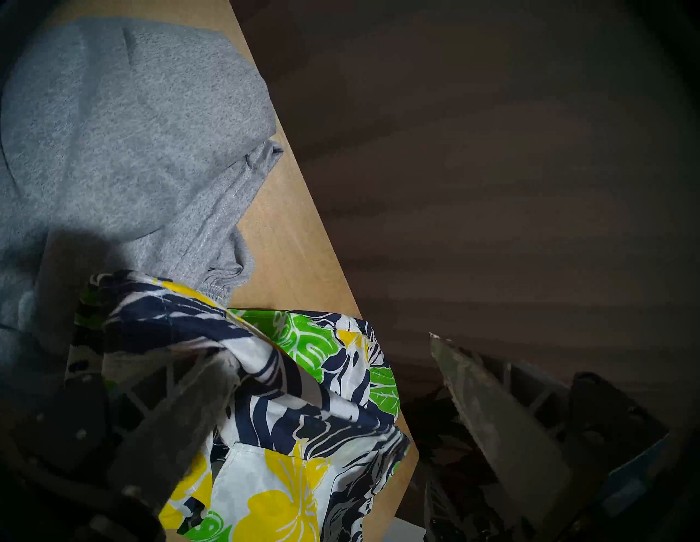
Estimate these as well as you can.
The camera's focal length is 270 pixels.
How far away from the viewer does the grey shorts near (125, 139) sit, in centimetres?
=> 10.6 cm
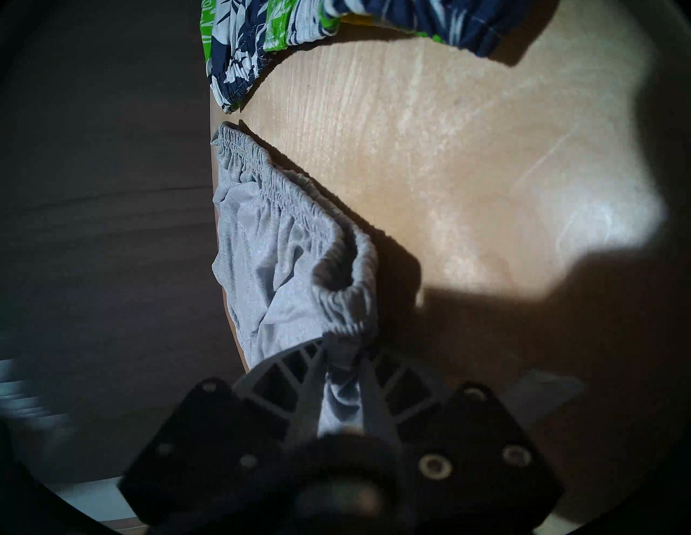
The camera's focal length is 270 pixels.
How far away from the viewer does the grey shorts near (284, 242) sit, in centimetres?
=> 15.3 cm
